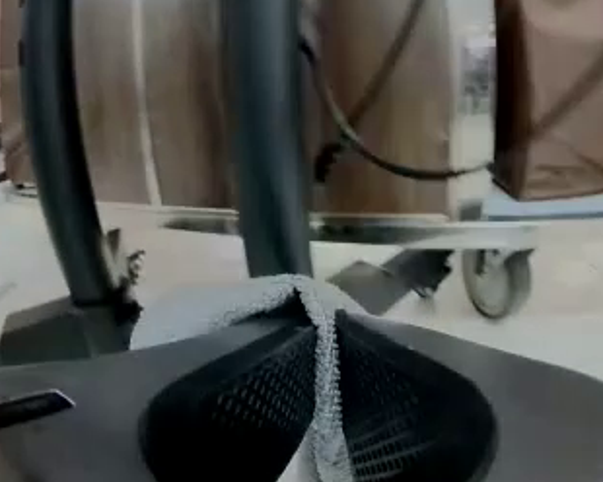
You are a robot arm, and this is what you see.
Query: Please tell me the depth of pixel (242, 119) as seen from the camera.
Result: Around 0.151 meters.
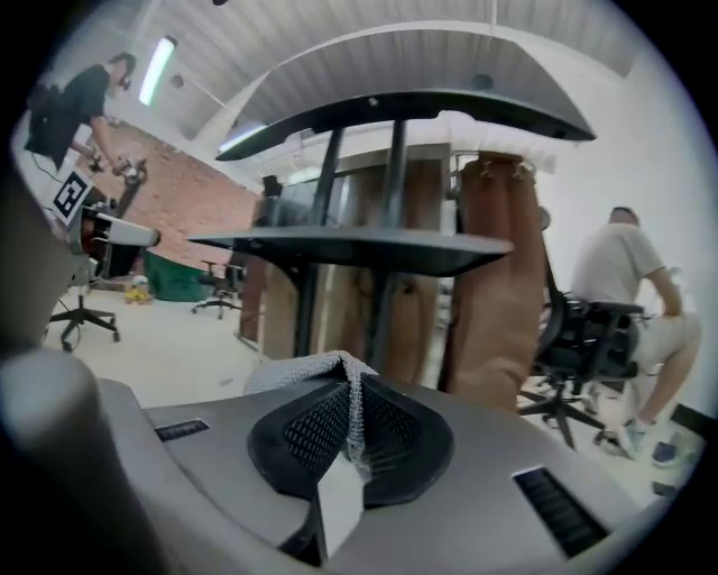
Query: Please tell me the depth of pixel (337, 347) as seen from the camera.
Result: Around 0.571 meters.
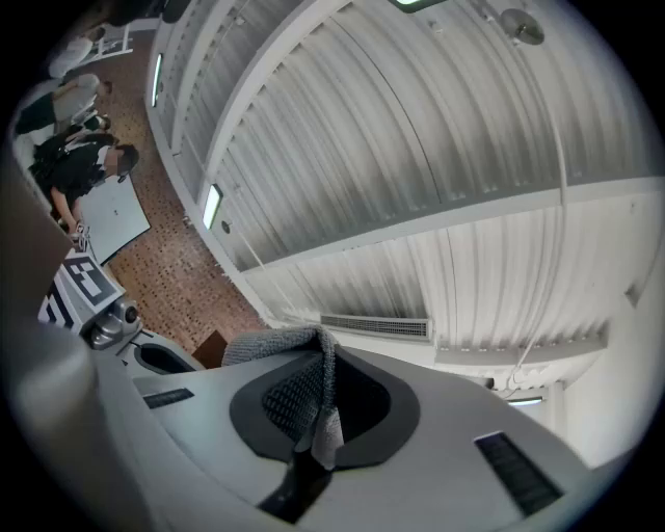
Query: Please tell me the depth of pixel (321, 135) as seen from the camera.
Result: Around 1.021 meters.
